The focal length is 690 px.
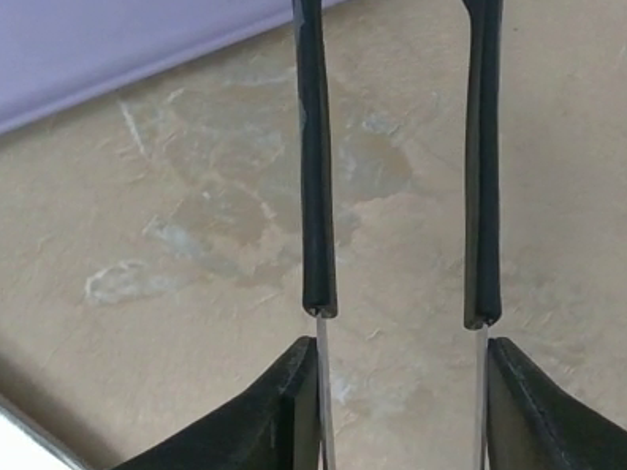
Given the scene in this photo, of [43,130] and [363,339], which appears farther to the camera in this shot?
[363,339]

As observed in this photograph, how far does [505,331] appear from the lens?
0.256m

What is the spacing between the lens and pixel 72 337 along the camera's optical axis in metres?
0.237

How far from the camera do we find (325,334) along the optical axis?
0.247 meters

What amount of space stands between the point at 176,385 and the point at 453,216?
0.375 ft

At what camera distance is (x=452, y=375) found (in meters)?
0.256

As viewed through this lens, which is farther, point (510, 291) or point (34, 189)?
point (510, 291)

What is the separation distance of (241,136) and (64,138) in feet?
0.177

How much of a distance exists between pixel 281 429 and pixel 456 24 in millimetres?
182

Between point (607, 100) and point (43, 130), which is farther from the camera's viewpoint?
point (607, 100)

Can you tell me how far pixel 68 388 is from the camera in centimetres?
23.9

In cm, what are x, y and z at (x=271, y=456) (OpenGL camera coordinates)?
(-0.5, -2.9, -8.8)

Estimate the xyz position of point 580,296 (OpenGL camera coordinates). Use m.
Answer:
(0.105, -0.024, -0.258)

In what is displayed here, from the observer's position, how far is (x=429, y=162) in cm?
24.3

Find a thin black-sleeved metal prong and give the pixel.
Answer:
(314, 128)

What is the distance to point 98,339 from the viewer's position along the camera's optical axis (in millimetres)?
238

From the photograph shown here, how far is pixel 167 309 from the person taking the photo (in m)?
0.240

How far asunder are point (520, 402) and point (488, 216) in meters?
0.057
